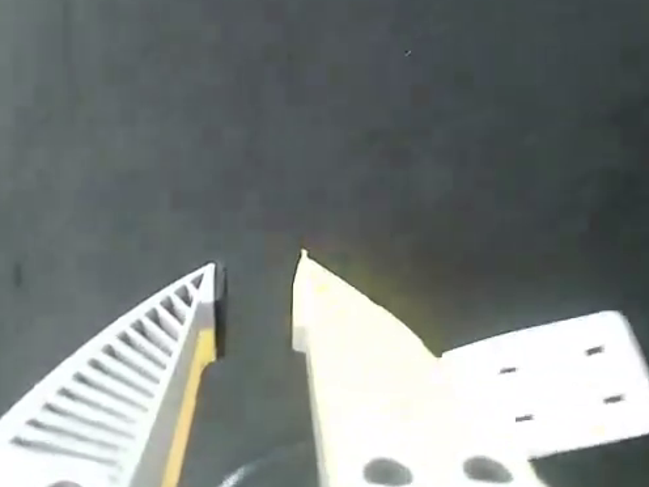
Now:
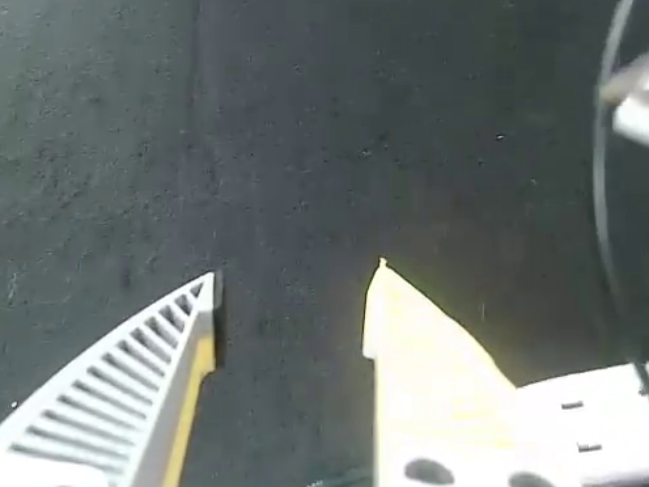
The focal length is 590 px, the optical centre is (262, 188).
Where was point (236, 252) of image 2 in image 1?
[130, 221]
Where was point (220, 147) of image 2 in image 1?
[104, 101]
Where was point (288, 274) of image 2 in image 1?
[190, 240]
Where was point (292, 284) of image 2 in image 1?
[195, 251]
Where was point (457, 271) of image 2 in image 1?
[371, 217]
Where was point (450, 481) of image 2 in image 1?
on the gripper
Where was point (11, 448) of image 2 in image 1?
on the gripper
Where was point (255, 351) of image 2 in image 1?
hidden
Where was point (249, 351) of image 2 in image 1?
hidden
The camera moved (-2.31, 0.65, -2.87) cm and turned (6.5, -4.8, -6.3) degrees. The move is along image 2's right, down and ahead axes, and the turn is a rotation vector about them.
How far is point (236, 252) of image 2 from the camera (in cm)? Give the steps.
Match in image 1: (130, 221)
Lens distortion: small
With the camera's turn undone = (130, 221) rotated by (-6.5, 4.8, 6.3) degrees = (173, 276)
Parallax in x = 173 - 236 = -63 px
Pixels from centre = 173 - 262 = -89 px
Depth = (focal length · move right - pixels from centre · move ahead) / parallax = (590 · (-2.31) - (-89) · (-2.87)) / (-63) = (-1362.9 - 255.43) / (-63) = -1618.33 / (-63) = 25.7 cm
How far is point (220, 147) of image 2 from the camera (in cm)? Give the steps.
Match in image 1: (104, 101)
Lens distortion: small
With the camera's turn undone = (104, 101) rotated by (-6.5, 4.8, 6.3) degrees = (164, 156)
Parallax in x = 164 - 220 = -56 px
Pixels from centre = 164 - 262 = -98 px
Depth = (focal length · move right - pixels from centre · move ahead) / parallax = (590 · (-2.31) - (-98) · (-2.87)) / (-56) = (-1362.9 - 281.26) / (-56) = -1644.16 / (-56) = 29.4 cm
